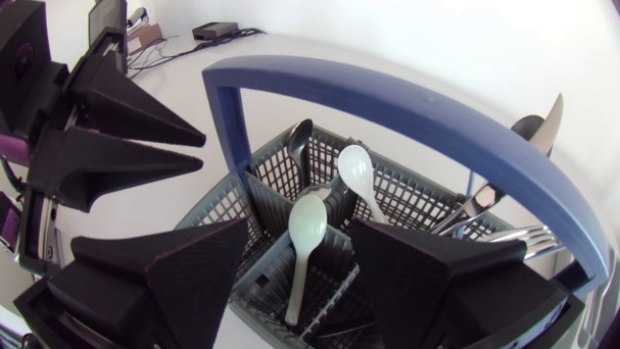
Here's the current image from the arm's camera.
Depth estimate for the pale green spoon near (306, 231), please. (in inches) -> 5.6 in.
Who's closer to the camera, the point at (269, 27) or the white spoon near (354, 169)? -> The white spoon near (354, 169).
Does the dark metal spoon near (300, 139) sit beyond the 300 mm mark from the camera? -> No.
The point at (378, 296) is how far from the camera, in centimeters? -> 8.2 cm.
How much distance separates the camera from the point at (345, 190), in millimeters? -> 189 mm.
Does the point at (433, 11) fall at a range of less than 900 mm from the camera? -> Yes.
